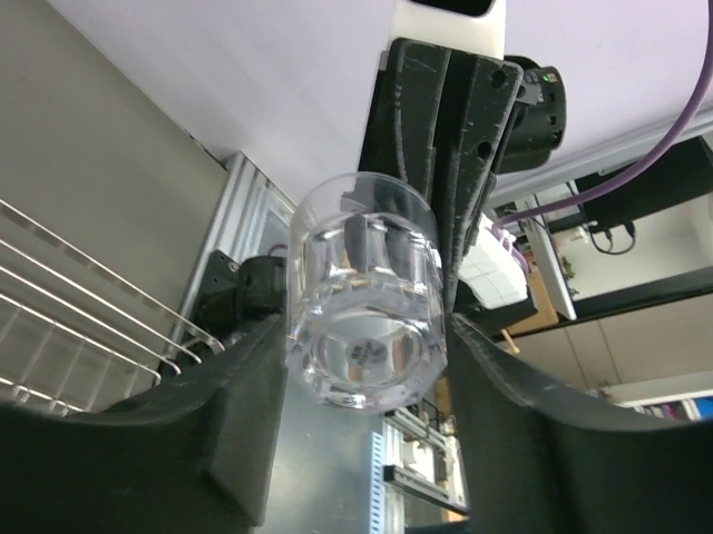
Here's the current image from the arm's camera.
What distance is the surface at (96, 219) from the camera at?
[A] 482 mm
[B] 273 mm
[A] 482 mm
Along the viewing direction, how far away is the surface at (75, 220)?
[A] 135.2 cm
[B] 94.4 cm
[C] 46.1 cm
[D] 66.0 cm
[C] 46.1 cm
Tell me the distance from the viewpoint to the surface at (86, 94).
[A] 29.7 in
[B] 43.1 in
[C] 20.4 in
[C] 20.4 in
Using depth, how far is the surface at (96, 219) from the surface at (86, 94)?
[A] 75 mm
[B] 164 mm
[B] 164 mm
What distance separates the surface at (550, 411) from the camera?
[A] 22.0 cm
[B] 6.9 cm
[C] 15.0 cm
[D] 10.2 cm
[B] 6.9 cm
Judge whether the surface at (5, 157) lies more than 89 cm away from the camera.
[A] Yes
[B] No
[B] No
